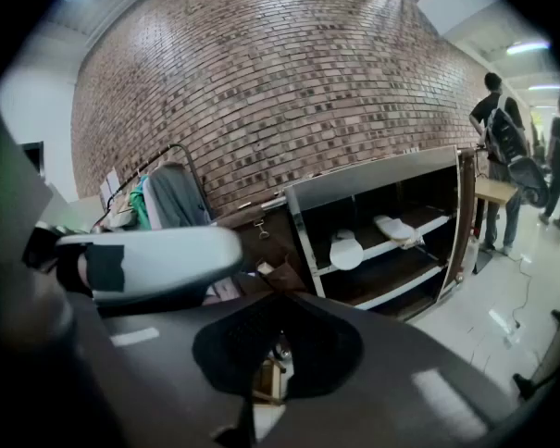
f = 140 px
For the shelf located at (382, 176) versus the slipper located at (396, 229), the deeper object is the slipper.
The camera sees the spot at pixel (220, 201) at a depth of 92.6 cm.
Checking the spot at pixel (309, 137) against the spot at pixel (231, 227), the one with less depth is the spot at pixel (231, 227).
